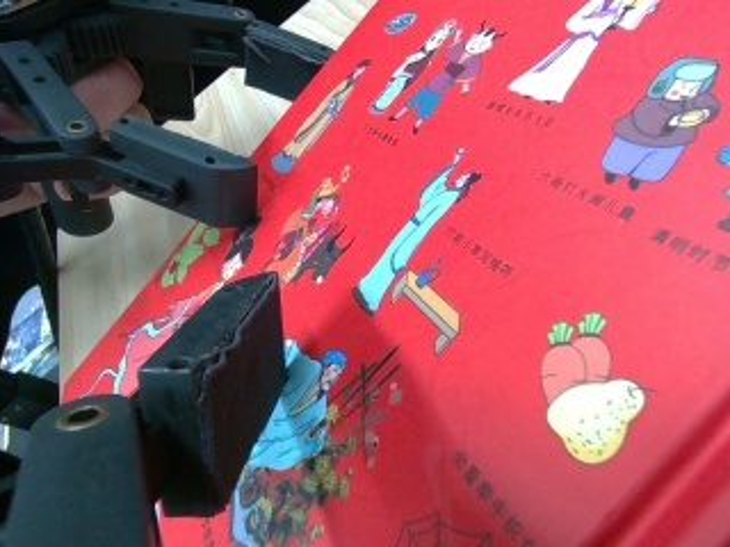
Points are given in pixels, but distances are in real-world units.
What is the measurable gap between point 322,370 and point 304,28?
30.4 centimetres

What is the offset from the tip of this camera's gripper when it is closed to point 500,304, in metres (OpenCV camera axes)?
(0.001, -0.002, -0.041)

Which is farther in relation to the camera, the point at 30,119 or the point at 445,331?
the point at 30,119

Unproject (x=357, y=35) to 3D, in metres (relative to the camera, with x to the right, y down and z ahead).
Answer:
(-0.002, -0.085, 0.177)

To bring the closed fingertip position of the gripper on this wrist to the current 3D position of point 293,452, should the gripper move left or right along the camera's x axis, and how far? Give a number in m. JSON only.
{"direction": "left", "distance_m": 0.031}

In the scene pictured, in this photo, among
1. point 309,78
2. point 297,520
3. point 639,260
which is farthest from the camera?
point 309,78

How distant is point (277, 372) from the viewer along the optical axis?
0.089 m

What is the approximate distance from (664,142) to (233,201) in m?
0.114

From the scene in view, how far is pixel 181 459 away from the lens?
2.67 inches

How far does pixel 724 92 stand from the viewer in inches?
2.33

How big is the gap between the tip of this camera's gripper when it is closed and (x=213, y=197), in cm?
7.4

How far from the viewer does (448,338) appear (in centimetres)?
7.4

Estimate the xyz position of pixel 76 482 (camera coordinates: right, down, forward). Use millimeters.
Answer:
(-30, 22, 54)

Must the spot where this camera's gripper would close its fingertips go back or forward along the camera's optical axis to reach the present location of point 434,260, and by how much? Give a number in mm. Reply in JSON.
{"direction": "back", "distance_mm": 29}

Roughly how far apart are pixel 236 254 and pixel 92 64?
10.2 cm

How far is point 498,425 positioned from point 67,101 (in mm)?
149

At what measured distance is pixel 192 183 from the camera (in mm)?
143

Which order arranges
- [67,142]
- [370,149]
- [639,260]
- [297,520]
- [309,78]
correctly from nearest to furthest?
[639,260], [297,520], [370,149], [67,142], [309,78]

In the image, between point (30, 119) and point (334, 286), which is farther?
point (30, 119)

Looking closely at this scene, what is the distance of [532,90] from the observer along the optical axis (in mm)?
84

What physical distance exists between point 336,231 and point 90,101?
14.3 centimetres

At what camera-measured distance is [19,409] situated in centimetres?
120.5

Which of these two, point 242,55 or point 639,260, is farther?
point 242,55

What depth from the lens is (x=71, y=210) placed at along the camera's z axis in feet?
0.774

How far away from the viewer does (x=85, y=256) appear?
1.030 feet

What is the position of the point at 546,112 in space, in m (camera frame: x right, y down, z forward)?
(0.030, -0.027, 0.079)

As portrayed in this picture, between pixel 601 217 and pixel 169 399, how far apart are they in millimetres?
61
